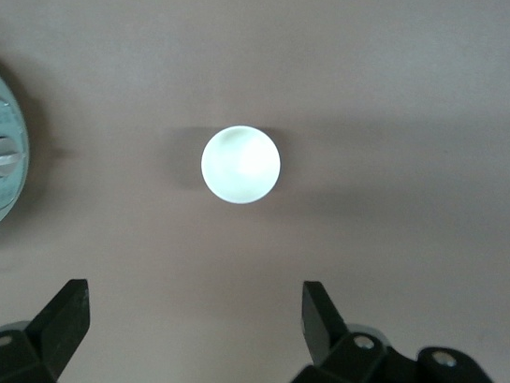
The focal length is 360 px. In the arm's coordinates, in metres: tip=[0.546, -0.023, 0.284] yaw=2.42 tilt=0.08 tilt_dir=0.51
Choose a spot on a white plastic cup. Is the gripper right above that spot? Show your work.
White plastic cup: pixel (240, 156)
Going straight down, the gripper lands at: (213, 191)
Gap right in the image ≈ 0.030 m
Gap up in the image ≈ 0.024 m
Image right, in the arm's axes = (cos(yaw), sin(yaw)) = (cos(2.42), sin(2.42)) = (-0.751, 0.661)
Image up, in the arm's axes = (-sin(yaw), cos(yaw)) = (-0.661, -0.751)
Move = gap right × image right + gap up × image up = 0.030 × (-0.751, 0.661) + 0.024 × (-0.661, -0.751) = (-0.038, 0.002) m
New position = tip + move = (0.546, -0.023) + (-0.038, 0.002) = (0.508, -0.021) m
Length of the move = √((-0.038)² + 0.002²) = 0.038 m
Lined up (within 0.02 m)? 0.038 ≥ 0.02, so no
